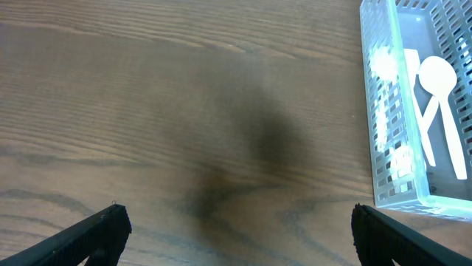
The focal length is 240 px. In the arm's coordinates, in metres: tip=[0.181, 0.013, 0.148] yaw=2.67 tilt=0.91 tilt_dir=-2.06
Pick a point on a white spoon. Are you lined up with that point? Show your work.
White spoon: pixel (438, 77)
Going straight down, the gripper lands at: (234, 236)
Gap right in the image ≈ 0.261 m
Gap up in the image ≈ 0.188 m
Image right, in the arm's axes = (cos(yaw), sin(yaw)) = (cos(2.67), sin(2.67)) = (-0.891, 0.454)
Image up, in the arm's axes = (-sin(yaw), cos(yaw)) = (-0.454, -0.891)
Move = gap right × image right + gap up × image up = 0.261 × (-0.891, 0.454) + 0.188 × (-0.454, -0.891) = (-0.318, -0.049) m
Goal = tip + move = (0.181, 0.013) + (-0.318, -0.049) = (-0.137, -0.036) m
Distance to move = √((-0.318)² + (-0.049)²) = 0.322 m
Lined up (within 0.02 m)? 0.322 ≥ 0.02, so no
